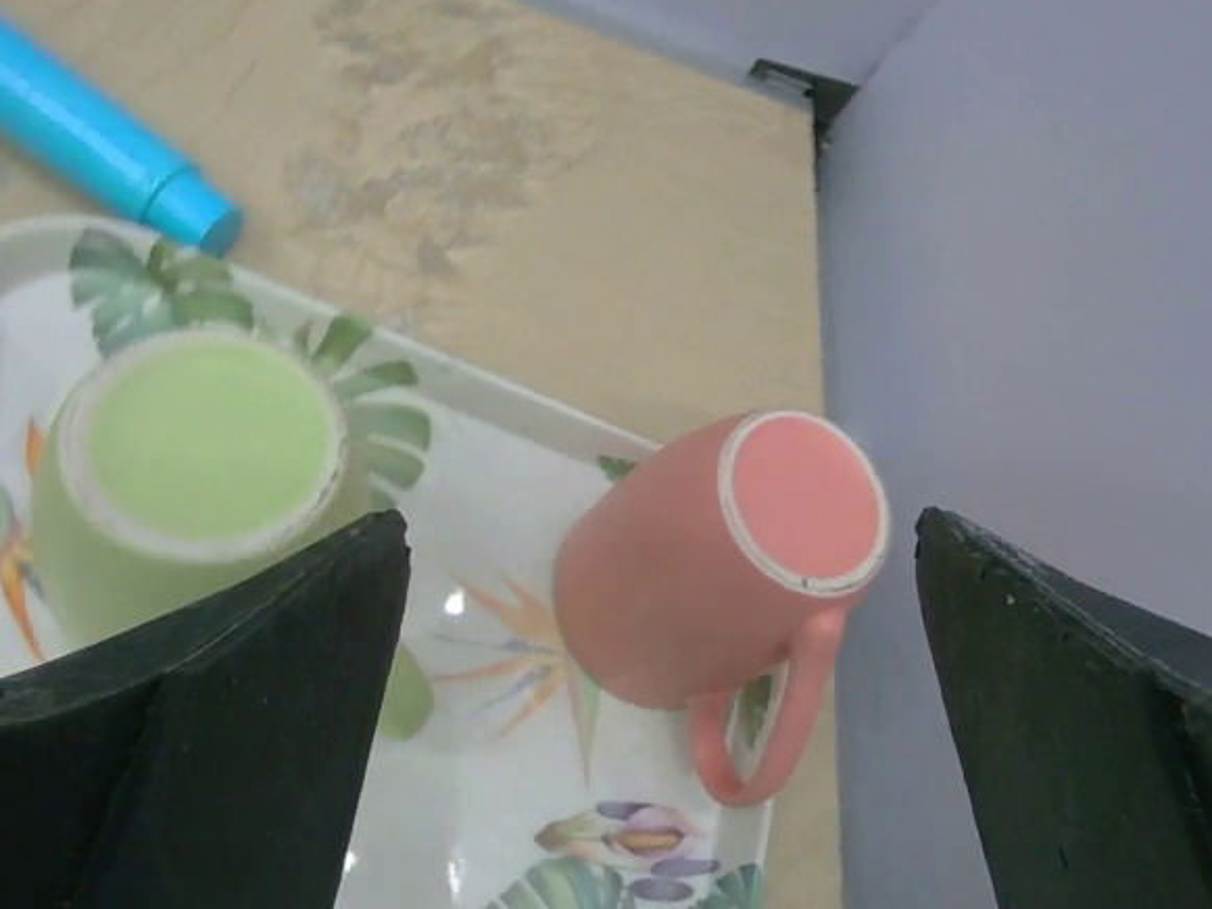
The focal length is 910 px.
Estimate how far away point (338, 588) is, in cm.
11.6
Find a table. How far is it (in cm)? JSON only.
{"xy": [455, 159], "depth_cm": 38.8}
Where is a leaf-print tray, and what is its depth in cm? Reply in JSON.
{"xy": [485, 532], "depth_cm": 31.8}
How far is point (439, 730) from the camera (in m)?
0.283
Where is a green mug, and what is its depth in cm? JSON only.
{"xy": [192, 459], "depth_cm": 19.1}
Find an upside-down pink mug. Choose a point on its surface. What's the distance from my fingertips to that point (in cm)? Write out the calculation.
Where the fingertips would meet: pixel (656, 581), depth ≈ 14.8 cm
Upside-down pink mug: pixel (716, 568), depth ≈ 24.3 cm
Forward = object depth − fingertip depth = 24.3 − 14.8 = 9.5 cm
Right of the fingertips ≈ 1.5 cm
Down from the fingertips ≈ 1.3 cm
Straight-line distance = √(forward² + right² + down²) = √(9.5² + 1.5² + 1.3²) = 9.7 cm
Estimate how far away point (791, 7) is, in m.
0.479
